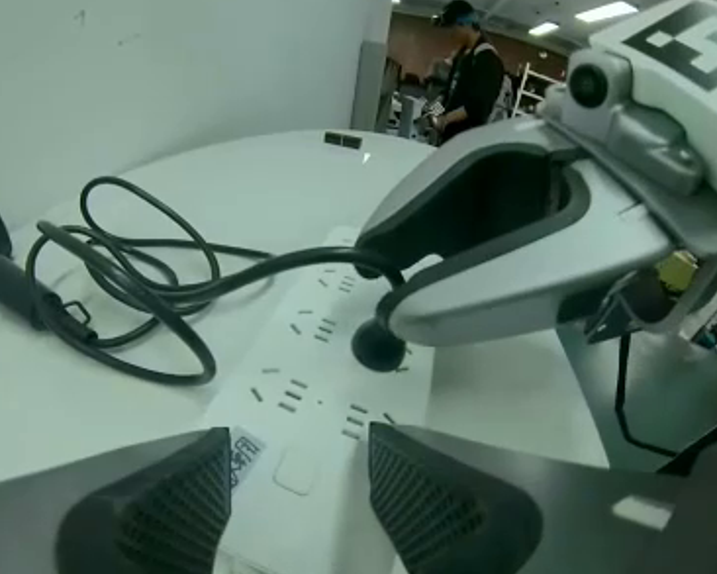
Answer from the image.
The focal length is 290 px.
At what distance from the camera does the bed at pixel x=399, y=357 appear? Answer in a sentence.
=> I can't spot any bed.
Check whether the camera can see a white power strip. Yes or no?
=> yes
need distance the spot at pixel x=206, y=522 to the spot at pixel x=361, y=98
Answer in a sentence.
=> The real-world distance between the spot at pixel x=206, y=522 and the spot at pixel x=361, y=98 is approximately 175.8 centimetres.
